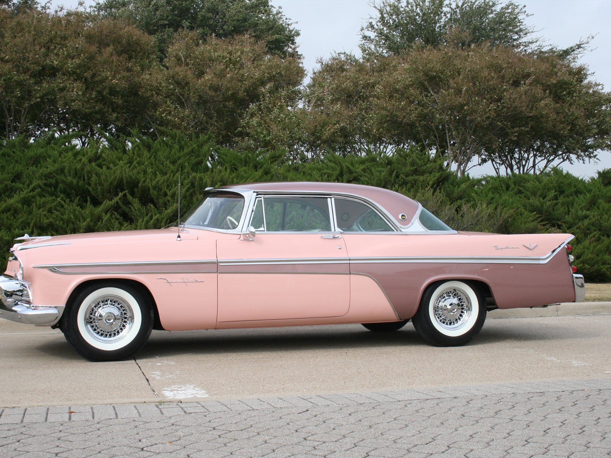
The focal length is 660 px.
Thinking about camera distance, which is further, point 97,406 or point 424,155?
point 424,155

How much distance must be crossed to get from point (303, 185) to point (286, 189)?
215mm

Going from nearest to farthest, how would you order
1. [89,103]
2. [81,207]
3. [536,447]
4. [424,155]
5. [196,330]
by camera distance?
[536,447], [196,330], [81,207], [424,155], [89,103]

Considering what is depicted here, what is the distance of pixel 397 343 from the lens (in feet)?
24.2

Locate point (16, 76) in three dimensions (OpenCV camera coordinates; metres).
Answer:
(-9.14, -4.82, 20.75)

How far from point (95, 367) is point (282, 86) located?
2273 centimetres

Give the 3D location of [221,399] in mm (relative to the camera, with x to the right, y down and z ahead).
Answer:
(-615, 1248, 4805)

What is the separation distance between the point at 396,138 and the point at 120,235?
23.8m

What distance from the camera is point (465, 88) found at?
81.4ft

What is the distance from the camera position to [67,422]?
4.20 meters

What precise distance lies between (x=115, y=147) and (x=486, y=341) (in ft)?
31.9

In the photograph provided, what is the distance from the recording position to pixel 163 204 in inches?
492

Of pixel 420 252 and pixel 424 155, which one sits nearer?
pixel 420 252

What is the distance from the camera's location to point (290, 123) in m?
25.6

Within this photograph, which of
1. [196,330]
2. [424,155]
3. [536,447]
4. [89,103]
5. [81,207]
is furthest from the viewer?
[89,103]

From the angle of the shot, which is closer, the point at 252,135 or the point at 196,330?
the point at 196,330

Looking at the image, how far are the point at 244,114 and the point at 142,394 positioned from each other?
73.6 feet

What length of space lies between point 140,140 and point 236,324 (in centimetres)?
941

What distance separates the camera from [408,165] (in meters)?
15.0

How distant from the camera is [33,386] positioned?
518 cm

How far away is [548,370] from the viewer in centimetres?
597

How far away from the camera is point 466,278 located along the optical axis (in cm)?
692

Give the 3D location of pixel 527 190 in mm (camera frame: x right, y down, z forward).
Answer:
(5318, -917, 15727)
